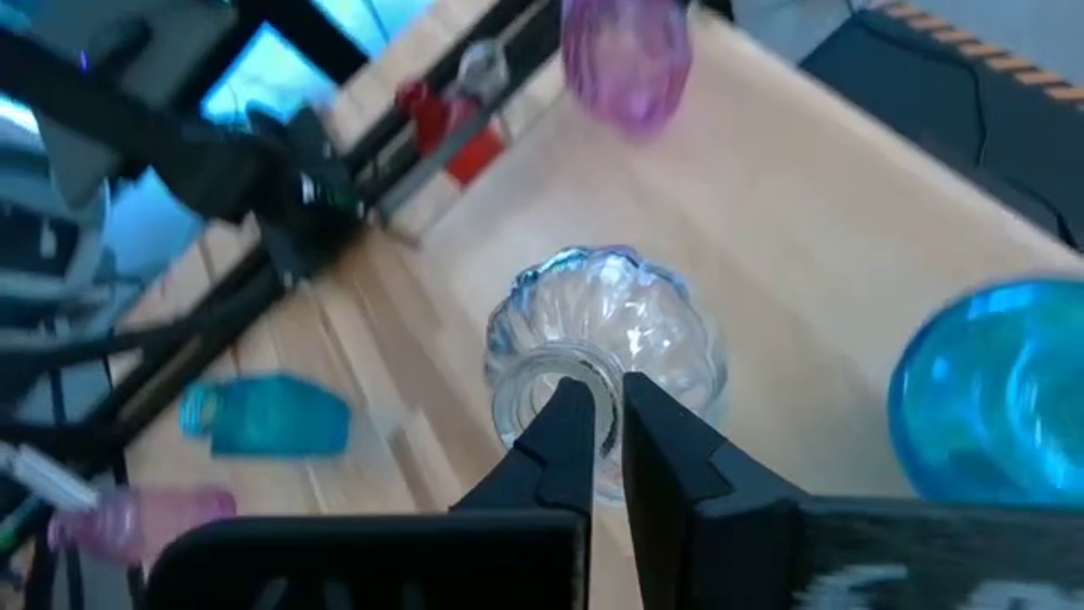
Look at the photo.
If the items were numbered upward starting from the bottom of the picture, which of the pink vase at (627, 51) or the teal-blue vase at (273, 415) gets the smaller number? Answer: The teal-blue vase.
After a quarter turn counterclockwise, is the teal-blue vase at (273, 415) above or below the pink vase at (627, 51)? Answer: Below.
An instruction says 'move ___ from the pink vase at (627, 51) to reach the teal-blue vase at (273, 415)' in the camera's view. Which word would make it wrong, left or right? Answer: Right.
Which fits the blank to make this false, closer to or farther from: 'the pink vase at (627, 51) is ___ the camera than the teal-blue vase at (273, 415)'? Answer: Farther from.
